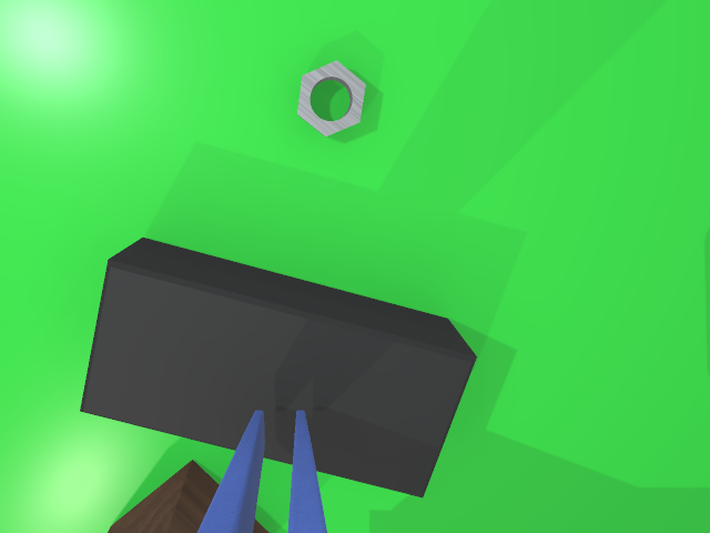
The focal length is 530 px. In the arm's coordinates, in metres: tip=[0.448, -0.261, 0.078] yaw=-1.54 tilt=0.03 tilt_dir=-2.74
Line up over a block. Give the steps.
Block: at (276, 359)
Where the gripper would land: (281, 414)
Offset right in the image ≈ 0.000 m
Offset up in the image ≈ 0.018 m
Image right, in the arm's axes = (cos(yaw), sin(yaw)) = (cos(-1.54), sin(-1.54)) = (0.031, -1.000)
Image up, in the arm's axes = (-sin(yaw), cos(yaw)) = (1.000, 0.031)
Move = offset right × image right + offset up × image up = 0.000 × (0.031, -1.000) + 0.018 × (1.000, 0.031) = (0.018, 0.001) m
New position = tip + move = (0.448, -0.261) + (0.018, 0.001) = (0.466, -0.260) m
Distance to move = √(0.018² + 0.001²) = 0.018 m
Lined up to begin with (within 0.02 m)? 0.018 < 0.02, so yes
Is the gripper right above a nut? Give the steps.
Nut: at (338, 77)
Where the gripper would land: (281, 414)
Offset right in the image ≈ 0.019 m
Offset up in the image ≈ 0.097 m
Image right, in the arm's axes = (cos(yaw), sin(yaw)) = (cos(-1.54), sin(-1.54)) = (0.031, -1.000)
Image up, in the arm's axes = (-sin(yaw), cos(yaw)) = (1.000, 0.031)
Move = offset right × image right + offset up × image up = 0.019 × (0.031, -1.000) + 0.097 × (1.000, 0.031) = (0.098, -0.016) m
New position = tip + move = (0.448, -0.261) + (0.098, -0.016) = (0.546, -0.277) m
Distance to move = √(0.098² + (-0.016)²) = 0.099 m
Lined up (within 0.02 m)? 0.099 ≥ 0.02, so no
